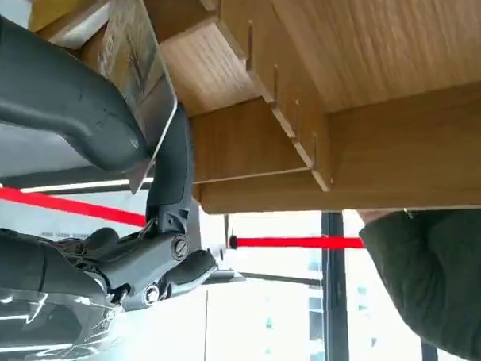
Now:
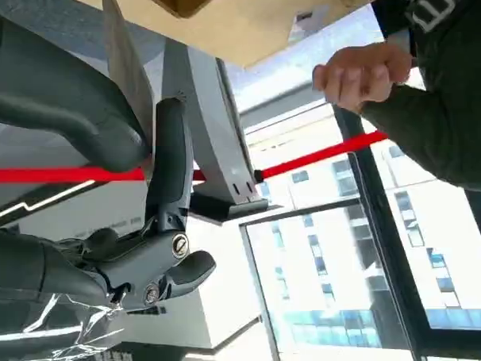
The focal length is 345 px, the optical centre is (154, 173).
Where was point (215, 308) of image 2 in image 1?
[156, 345]
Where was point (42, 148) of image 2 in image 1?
[36, 142]
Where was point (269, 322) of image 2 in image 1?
out of view
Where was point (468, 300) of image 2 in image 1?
out of view
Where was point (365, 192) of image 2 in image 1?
[328, 275]
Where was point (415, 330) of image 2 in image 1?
out of view
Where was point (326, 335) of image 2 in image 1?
out of view
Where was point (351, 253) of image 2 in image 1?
[299, 328]
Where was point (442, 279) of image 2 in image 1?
out of view
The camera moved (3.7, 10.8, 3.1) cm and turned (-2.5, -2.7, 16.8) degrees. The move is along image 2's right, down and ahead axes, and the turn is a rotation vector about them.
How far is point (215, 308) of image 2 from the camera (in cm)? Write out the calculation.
Same point in image 1: (156, 345)
Lens distortion: small
With the camera's turn undone = (156, 345) rotated by (2.5, 2.7, -16.8) degrees = (219, 317)
Disparity in y = 317 − 308 = 9 px, too small to triangulate
Depth by eye ≈ 306.0 cm
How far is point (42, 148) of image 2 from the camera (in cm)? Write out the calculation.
Same point in image 1: (36, 142)
Lens distortion: small
With the camera's turn undone = (36, 142) rotated by (2.5, 2.7, -16.8) degrees = (47, 160)
Disparity in y = 160 − 148 = 12 px
Pixels from centre = 160 − 173 = -13 px
Depth = (focal length × move down − pixels from centre × move ahead) ÷ disparity = (345 × 10.8 − (-13) × 3.1) ÷ 12 = (3726 − (-40.3)) ÷ 12 = 3766.3 ÷ 12 = 313.9 cm
